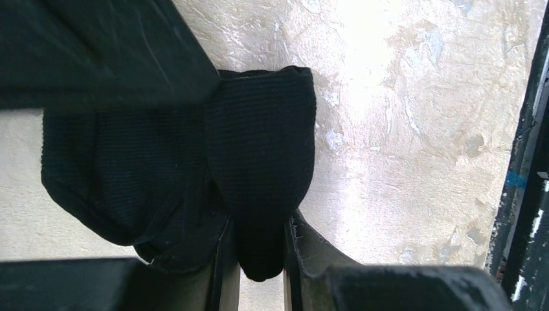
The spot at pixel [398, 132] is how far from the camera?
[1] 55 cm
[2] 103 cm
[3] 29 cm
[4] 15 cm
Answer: [4]
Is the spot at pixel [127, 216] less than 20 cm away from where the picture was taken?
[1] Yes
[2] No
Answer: [1]
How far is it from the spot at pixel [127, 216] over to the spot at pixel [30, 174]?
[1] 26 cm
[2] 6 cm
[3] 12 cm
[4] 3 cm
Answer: [2]
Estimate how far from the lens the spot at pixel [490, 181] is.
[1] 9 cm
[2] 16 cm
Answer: [2]
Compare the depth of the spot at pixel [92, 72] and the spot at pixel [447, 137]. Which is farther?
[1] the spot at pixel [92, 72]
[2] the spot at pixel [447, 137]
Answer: [2]
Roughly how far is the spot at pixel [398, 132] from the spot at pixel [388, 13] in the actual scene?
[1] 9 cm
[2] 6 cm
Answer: [2]
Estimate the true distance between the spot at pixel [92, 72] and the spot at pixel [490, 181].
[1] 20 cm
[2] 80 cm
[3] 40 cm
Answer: [1]
